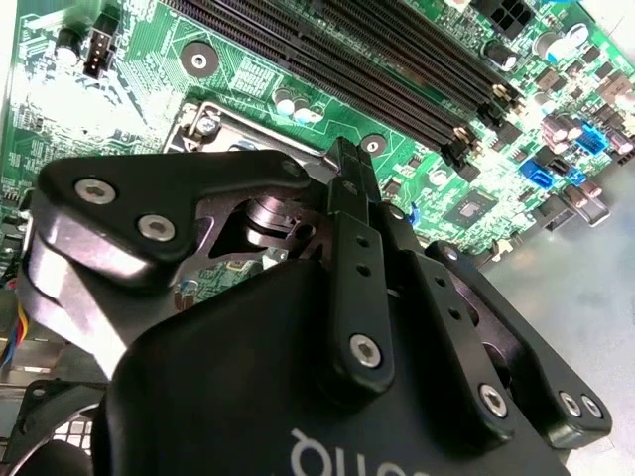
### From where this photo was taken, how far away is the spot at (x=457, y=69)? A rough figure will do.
The spot at (x=457, y=69) sits about 0.14 meters away.

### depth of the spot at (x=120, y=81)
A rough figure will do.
Around 0.13 meters.

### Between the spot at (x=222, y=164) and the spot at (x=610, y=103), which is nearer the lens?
I'd say the spot at (x=222, y=164).

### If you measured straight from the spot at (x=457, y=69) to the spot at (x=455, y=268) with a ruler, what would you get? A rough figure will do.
They're about 0.07 meters apart.

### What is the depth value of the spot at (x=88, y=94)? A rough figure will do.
Close to 0.13 meters.

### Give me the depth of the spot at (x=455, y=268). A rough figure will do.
Roughly 0.12 meters.

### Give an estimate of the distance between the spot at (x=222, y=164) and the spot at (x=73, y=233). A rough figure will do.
~0.04 meters

